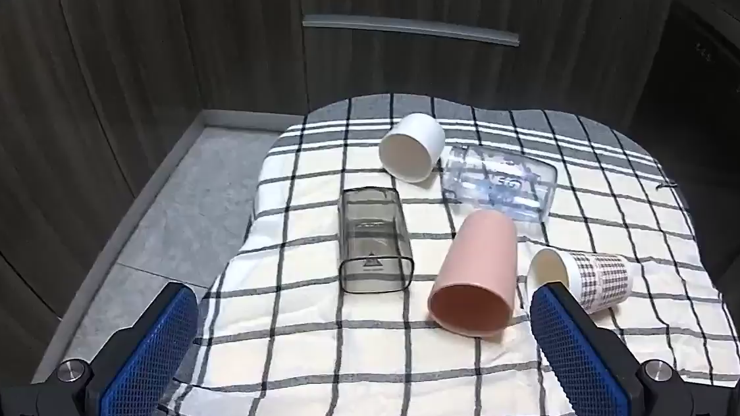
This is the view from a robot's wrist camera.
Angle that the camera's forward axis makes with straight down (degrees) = 43
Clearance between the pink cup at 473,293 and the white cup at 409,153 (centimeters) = 9.6
